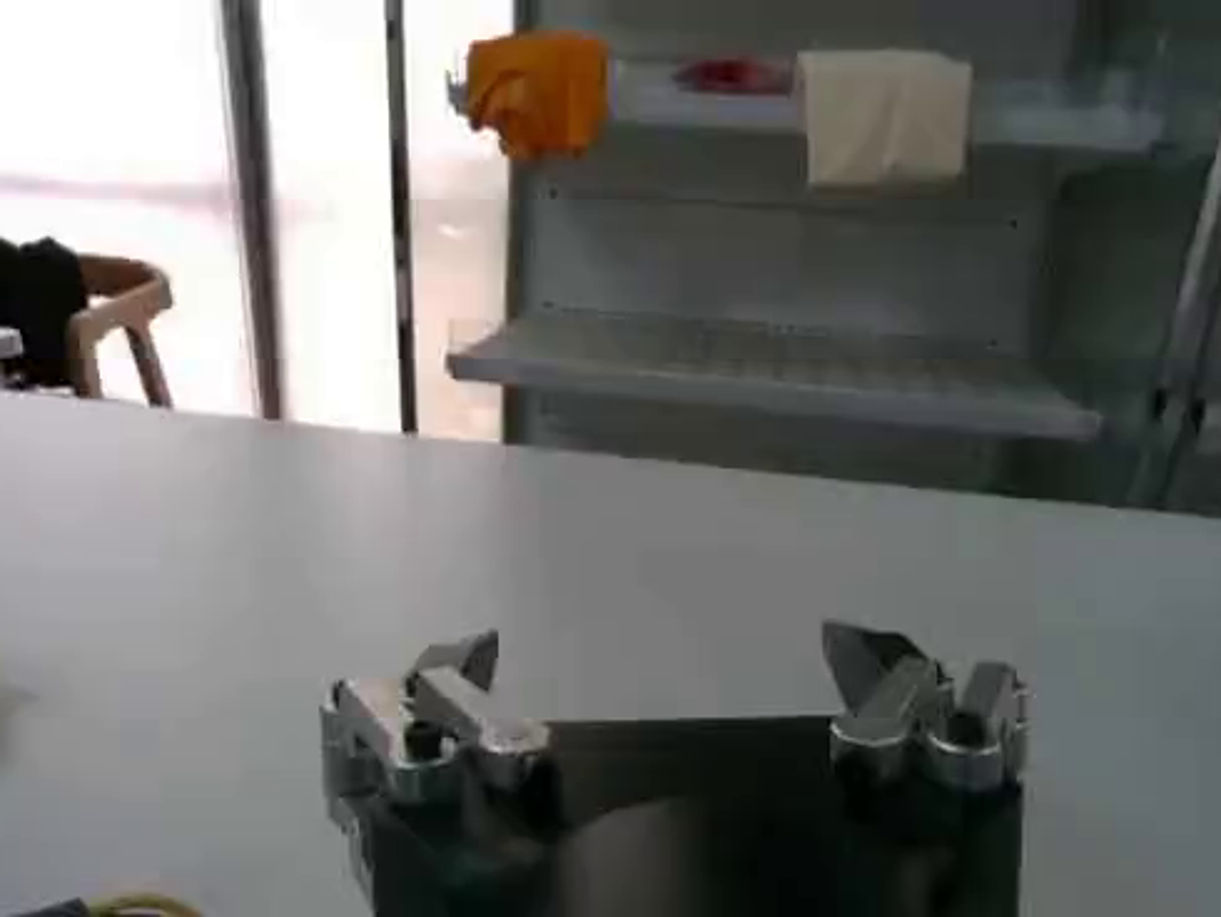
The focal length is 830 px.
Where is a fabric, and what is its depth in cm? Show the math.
Location: (883, 95)
Endpoints: (806, 118), (968, 118)
Size in the image = 968 − 806 = 162 px
Real size ≈ 19.5 cm
Depth = focal length × real size / size in the image = 830 × 19.5 / 162 = 99.9 cm
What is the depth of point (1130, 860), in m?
0.276
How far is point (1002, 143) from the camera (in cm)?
101.6
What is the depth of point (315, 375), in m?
1.934
